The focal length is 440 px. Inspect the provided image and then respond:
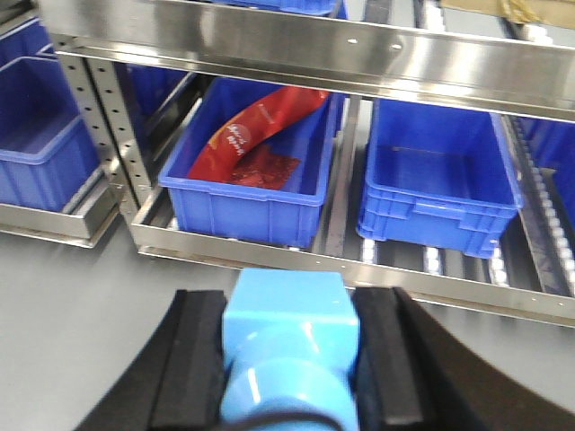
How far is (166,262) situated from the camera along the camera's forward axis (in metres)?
1.232

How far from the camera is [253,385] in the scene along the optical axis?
88 millimetres

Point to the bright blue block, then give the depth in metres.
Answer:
(285, 346), 0.095 metres

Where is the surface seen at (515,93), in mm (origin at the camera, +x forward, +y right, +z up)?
(636, 324, 153)

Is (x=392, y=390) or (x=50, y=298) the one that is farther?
(x=50, y=298)

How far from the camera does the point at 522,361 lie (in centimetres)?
104.9

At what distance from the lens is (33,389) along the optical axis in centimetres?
102.0

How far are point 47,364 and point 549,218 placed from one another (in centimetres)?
126.0

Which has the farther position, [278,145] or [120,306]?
[278,145]

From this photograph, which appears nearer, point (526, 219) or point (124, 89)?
point (124, 89)

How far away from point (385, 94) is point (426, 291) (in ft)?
1.740

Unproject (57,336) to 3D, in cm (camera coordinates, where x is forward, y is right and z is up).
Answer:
(110.4, -56.2, -33.1)

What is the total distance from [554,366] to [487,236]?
0.343 m

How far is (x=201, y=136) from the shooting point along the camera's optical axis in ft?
3.826

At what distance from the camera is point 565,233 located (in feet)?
3.694

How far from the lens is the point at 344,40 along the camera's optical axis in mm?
614

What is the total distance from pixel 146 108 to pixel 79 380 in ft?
2.403

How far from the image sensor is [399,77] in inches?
25.36
